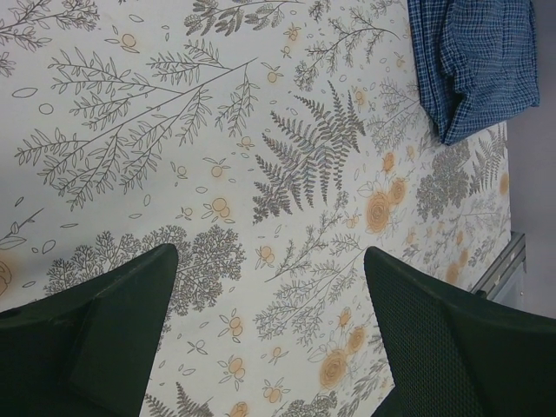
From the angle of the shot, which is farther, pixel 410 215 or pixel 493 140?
pixel 493 140

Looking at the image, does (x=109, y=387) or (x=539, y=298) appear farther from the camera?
(x=539, y=298)

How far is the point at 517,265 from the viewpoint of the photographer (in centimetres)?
67.4

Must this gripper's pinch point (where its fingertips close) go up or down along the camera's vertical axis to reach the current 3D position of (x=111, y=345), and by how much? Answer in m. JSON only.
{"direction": "down", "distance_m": 0.018}

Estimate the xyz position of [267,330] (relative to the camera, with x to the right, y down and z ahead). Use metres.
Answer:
(-0.003, 0.102, 0.292)

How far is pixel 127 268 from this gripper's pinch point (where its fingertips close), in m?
0.060

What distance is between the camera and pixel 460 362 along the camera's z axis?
0.239ft

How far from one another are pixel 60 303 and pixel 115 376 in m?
0.027

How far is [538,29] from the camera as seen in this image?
1.713ft

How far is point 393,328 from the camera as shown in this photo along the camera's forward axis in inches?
4.44

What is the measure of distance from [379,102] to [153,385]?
324 mm

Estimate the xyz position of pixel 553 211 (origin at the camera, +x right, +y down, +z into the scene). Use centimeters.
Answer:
(50.9, 0.0, 60.6)

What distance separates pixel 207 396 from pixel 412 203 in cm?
30.6

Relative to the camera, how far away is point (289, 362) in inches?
12.32

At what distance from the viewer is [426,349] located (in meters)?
0.089

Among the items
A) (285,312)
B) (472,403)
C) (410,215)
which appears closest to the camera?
(472,403)

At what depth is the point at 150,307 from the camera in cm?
11.9

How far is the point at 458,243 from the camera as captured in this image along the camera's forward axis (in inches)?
19.79

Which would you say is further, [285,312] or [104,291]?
[285,312]

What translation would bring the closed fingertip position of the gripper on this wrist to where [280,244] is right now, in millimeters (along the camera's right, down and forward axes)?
(9, 10, 140)

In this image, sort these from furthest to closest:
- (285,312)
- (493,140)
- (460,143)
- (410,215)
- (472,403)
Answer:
1. (493,140)
2. (460,143)
3. (410,215)
4. (285,312)
5. (472,403)

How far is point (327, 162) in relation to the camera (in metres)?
0.313

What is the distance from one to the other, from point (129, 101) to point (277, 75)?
0.119 meters

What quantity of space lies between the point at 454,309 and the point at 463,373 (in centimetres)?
1.4

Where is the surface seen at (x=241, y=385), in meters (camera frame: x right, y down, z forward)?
(-0.025, 0.144, 0.280)

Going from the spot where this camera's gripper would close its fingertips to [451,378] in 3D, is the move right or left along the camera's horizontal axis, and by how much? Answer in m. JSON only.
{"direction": "right", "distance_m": 0.042}

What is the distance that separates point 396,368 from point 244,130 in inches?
7.61
